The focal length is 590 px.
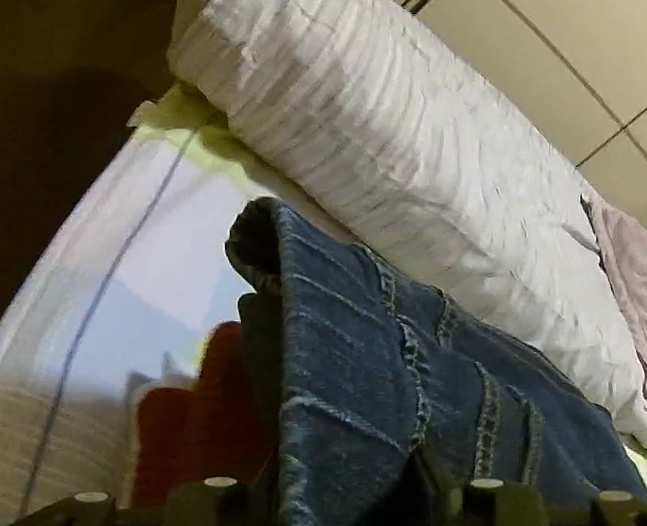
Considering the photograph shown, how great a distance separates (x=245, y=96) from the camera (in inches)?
18.85

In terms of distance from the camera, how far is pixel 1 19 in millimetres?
1144

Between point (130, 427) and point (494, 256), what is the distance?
0.411 metres

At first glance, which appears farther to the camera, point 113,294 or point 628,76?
point 628,76

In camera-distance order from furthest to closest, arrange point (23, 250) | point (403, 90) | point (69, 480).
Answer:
point (23, 250) → point (403, 90) → point (69, 480)

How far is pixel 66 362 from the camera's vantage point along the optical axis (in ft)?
1.001

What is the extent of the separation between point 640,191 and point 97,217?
7.385ft

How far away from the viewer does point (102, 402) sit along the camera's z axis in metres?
0.305

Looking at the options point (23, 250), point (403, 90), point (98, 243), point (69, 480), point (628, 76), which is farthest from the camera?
point (628, 76)

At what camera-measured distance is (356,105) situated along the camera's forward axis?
495 millimetres

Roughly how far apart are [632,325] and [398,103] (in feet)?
1.963

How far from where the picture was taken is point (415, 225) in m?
0.554

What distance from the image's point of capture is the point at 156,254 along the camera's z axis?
398mm

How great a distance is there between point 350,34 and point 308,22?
48 millimetres

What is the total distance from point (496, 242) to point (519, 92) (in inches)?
59.92

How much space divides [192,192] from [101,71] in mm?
1012

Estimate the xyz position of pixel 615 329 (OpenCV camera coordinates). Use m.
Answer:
(0.424, 0.090, 0.791)

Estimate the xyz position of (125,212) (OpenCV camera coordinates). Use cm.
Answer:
(-13.9, -3.7, 40.3)

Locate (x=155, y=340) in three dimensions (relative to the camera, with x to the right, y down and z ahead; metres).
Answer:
(-0.104, 0.046, 0.357)

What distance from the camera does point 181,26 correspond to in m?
0.459

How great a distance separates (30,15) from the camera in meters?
1.224

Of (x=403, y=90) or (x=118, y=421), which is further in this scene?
(x=403, y=90)
